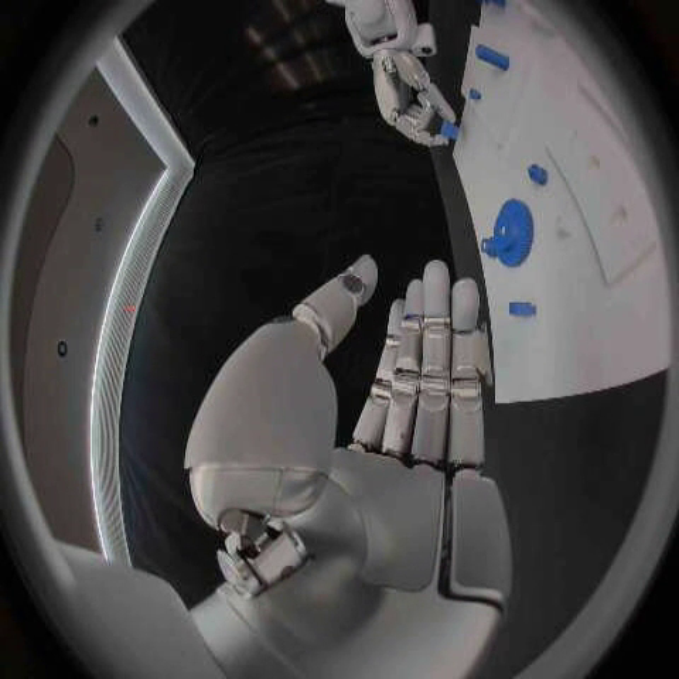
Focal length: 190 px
From where the picture was taken, the spot at pixel 494,176 is about 17 cm away.
Looking at the spot at pixel 367,181 and the spot at pixel 234,150, the one further back is the spot at pixel 234,150.
The 3D distance between the spot at pixel 307,255 and the spot at pixel 285,152 comes to 65 cm.
The camera sees the spot at pixel 328,251 at a depth of 72 cm.
